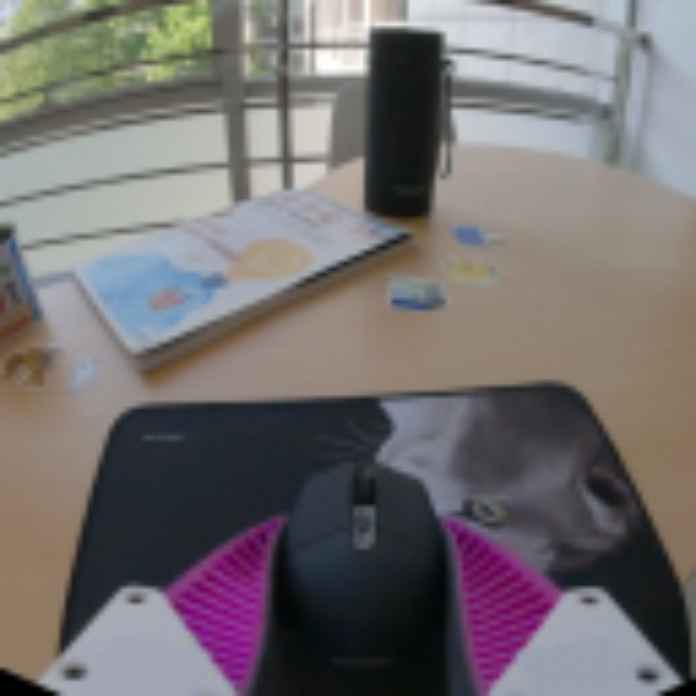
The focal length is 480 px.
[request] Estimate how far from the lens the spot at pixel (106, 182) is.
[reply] 150.8 cm
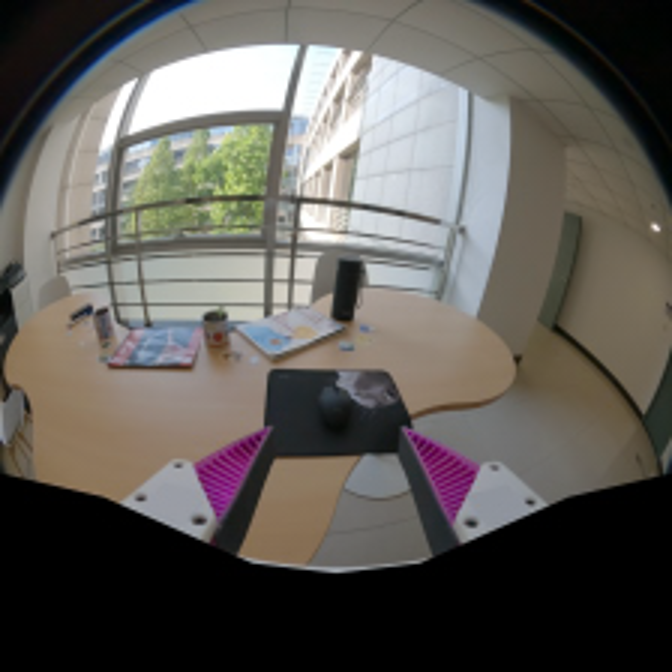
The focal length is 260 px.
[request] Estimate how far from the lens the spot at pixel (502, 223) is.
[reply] 151.2 cm
